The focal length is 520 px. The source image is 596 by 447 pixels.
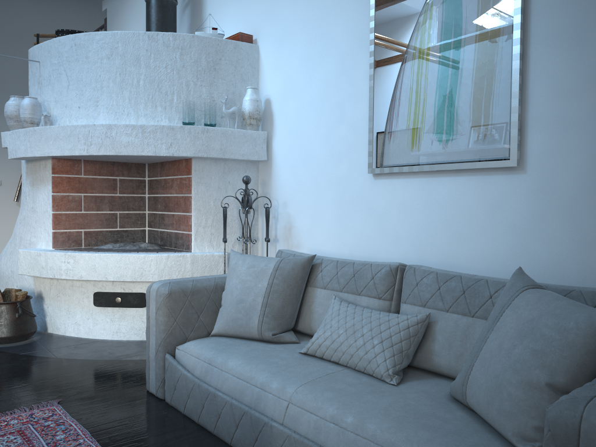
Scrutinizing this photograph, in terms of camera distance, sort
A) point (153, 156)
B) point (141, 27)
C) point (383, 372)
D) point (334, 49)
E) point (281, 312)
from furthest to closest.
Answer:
point (141, 27), point (153, 156), point (334, 49), point (281, 312), point (383, 372)

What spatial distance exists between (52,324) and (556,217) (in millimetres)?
3653

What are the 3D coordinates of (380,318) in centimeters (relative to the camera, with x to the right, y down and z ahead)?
(35, 40, 218)

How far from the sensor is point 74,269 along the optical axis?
3.81m

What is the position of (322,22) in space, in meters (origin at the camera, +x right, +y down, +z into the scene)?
(0.17, -1.40, 3.58)

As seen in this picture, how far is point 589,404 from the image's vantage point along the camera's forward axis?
112cm

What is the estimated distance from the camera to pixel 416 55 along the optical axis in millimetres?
2939

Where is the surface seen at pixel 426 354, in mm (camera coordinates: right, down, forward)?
(524, 536, 2109)

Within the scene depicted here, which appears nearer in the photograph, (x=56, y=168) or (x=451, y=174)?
(x=451, y=174)

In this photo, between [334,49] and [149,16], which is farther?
[149,16]

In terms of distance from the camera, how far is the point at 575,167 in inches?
91.4

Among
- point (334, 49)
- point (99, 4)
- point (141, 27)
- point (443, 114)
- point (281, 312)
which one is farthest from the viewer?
point (99, 4)

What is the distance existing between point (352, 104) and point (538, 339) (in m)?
2.19

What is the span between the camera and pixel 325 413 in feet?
6.00

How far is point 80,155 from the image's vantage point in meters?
3.76

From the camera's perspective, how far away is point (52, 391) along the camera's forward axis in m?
2.81

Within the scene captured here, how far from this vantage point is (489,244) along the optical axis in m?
2.65

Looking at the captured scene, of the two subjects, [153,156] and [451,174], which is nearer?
[451,174]

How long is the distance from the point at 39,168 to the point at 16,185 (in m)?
3.75

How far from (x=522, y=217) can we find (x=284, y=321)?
1273mm

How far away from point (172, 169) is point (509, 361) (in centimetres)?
317

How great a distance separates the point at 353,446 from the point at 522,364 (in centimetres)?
60

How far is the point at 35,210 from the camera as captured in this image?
4.20 m
